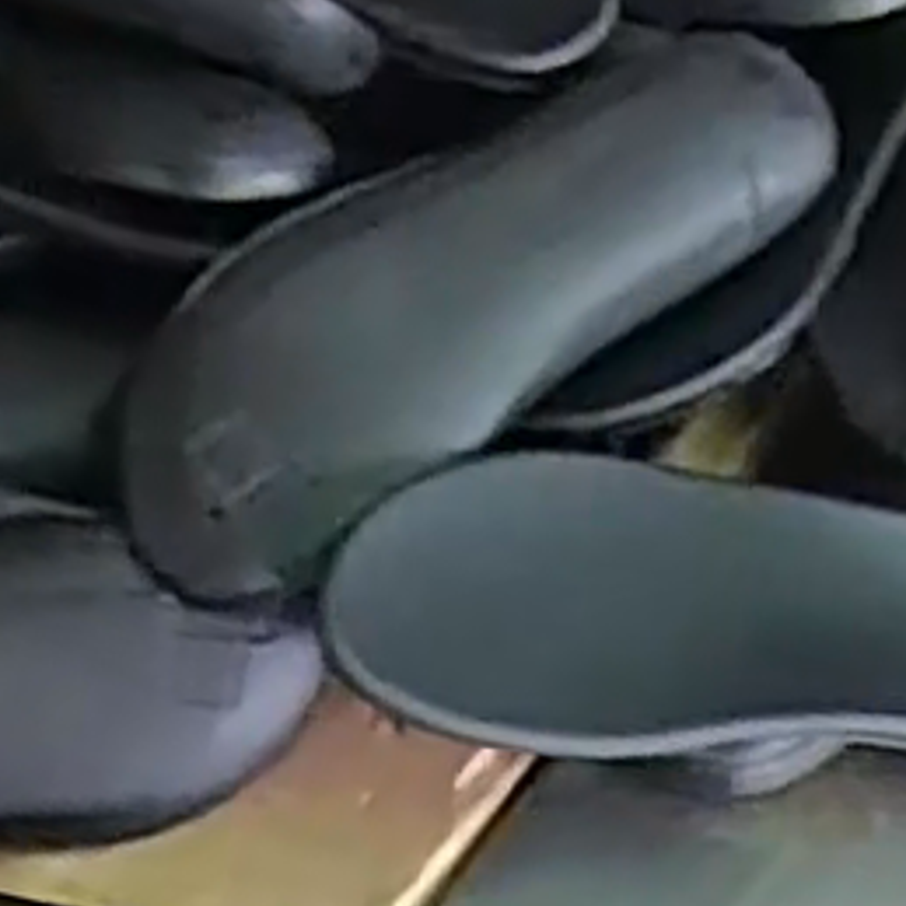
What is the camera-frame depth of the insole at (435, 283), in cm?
69.0
